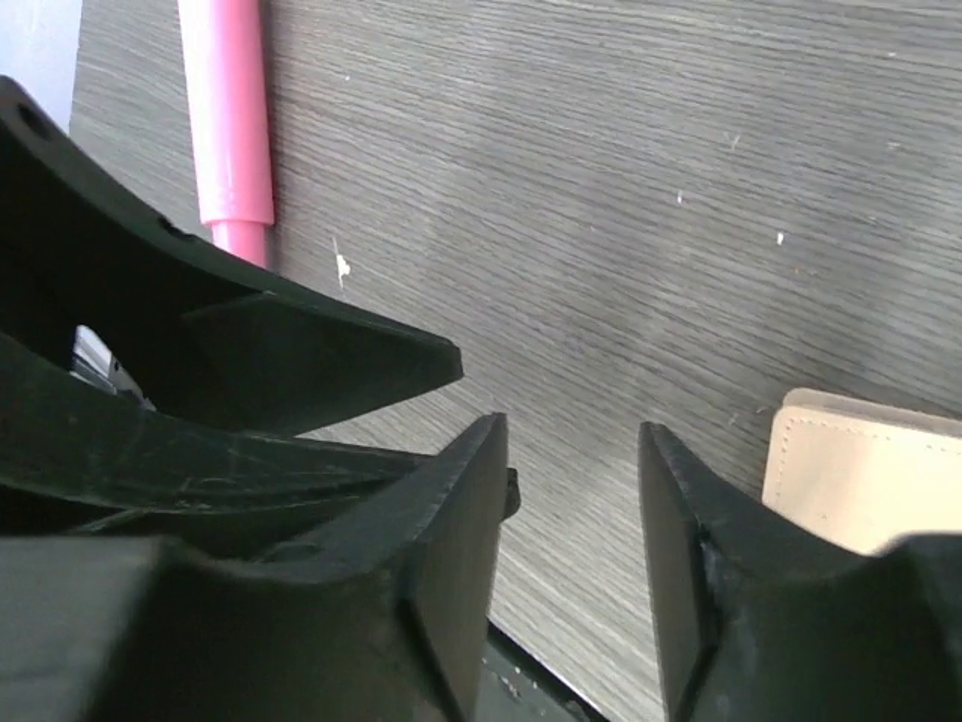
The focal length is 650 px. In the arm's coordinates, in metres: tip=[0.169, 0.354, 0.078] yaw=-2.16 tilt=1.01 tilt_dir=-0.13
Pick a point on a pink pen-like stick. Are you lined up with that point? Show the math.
Pink pen-like stick: pixel (223, 121)
Going straight down, the gripper lands at: (691, 415)
Error right in the image ≈ -0.215 m
Error up in the image ≈ 0.123 m
Image right, in the arm's axes = (cos(yaw), sin(yaw)) = (cos(-2.16), sin(-2.16)) = (-0.556, -0.831)
Image up, in the arm's axes = (-sin(yaw), cos(yaw)) = (0.831, -0.556)
Move = error right × image right + error up × image up = -0.215 × (-0.556, -0.831) + 0.123 × (0.831, -0.556) = (0.222, 0.110) m
Target = tip + move = (0.169, 0.354) + (0.222, 0.110) = (0.391, 0.464) m
Distance to move = √(0.222² + 0.110²) = 0.248 m
Lined up (within 0.02 m)? 0.248 ≥ 0.02, so no
